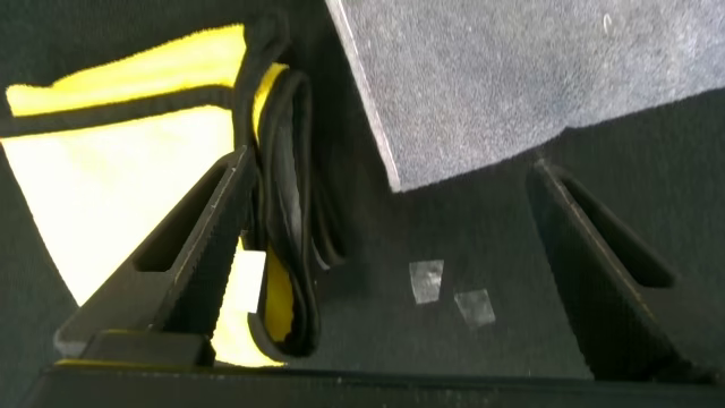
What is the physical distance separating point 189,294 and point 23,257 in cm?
23.0

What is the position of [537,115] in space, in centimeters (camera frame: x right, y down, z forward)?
(9.6, -4.6, 19.2)

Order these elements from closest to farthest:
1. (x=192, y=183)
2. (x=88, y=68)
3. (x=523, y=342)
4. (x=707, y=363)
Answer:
(x=707, y=363) → (x=192, y=183) → (x=88, y=68) → (x=523, y=342)

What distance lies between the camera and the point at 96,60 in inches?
7.78

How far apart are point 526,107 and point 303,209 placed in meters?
0.127

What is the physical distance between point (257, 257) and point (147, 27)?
0.143m

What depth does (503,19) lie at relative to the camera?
0.181 m

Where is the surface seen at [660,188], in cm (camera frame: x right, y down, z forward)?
(17.2, -0.8, 20.4)

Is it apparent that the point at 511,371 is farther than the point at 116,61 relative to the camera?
Yes

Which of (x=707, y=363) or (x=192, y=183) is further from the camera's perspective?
(x=192, y=183)

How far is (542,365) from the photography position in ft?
0.768

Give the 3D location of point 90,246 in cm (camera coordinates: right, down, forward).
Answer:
(-13.8, 2.3, 18.8)

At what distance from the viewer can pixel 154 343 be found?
60 mm

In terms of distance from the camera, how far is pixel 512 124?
0.633ft

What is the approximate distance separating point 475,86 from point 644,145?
0.331 feet

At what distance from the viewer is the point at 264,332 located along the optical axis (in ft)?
0.493

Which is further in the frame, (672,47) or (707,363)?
(672,47)

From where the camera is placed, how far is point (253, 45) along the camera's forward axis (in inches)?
6.08

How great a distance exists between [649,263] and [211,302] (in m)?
0.103

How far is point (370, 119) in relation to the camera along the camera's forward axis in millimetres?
195

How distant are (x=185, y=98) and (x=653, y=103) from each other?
0.777 ft

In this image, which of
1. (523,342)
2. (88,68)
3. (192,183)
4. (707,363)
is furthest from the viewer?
(523,342)

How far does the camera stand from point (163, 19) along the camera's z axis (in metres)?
0.192
